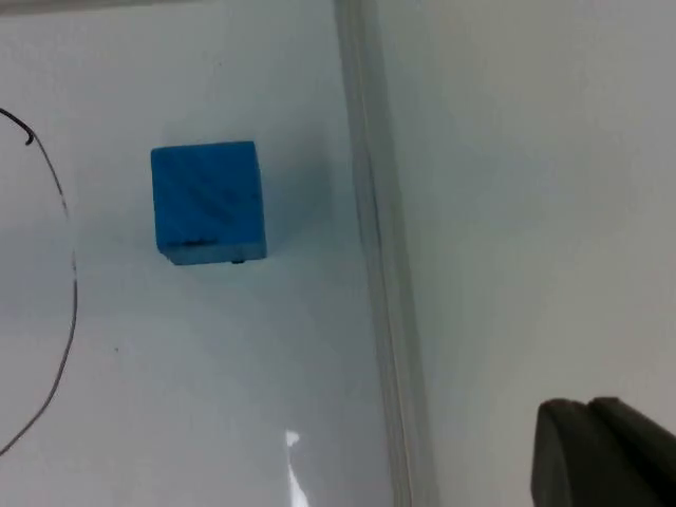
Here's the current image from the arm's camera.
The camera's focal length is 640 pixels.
Does the surface at 67,370 sit beyond the 30 inches mark from the camera?
no
At what distance from the camera does the surface at 42,402 appear?
13.5 inches
Which would the camera see as farther away: the surface at 599,437 or the surface at 282,486?
the surface at 282,486
Tell me the distance between the camera and the surface at 283,174.
14.6 inches
The surface at 58,446 to the surface at 282,486, how far?
4.7 inches
